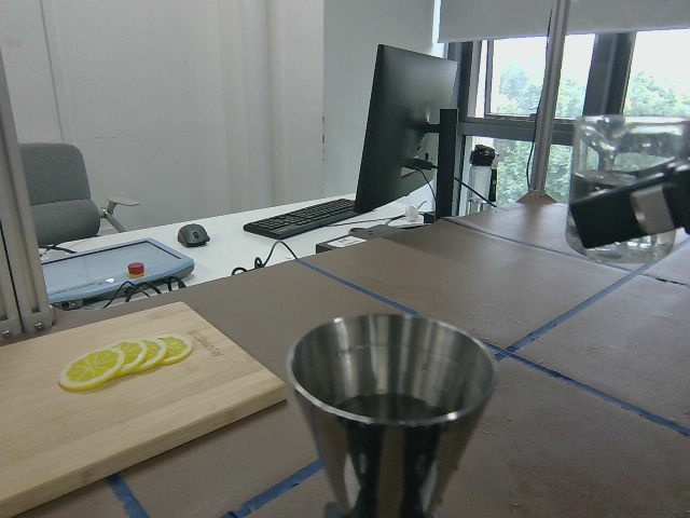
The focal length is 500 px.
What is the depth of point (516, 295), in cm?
72.6
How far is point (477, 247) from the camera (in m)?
0.932
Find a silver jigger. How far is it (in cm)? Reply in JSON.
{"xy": [421, 410], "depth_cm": 19.3}
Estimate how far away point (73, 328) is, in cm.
57.8
